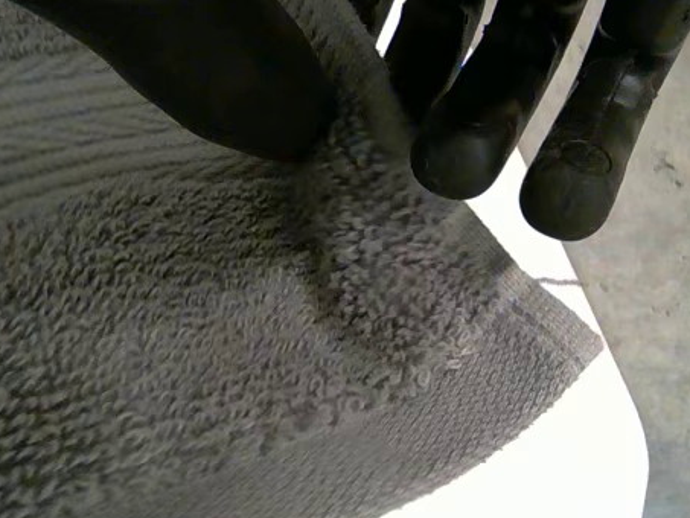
estimated depth of point column 631, row 313: 0.53m
estimated depth of point column 628, row 369: 0.55m
estimated depth of point column 585, row 500: 0.44m
estimated depth of point column 686, row 326: 0.51m
estimated depth of point column 497, row 209: 0.48m
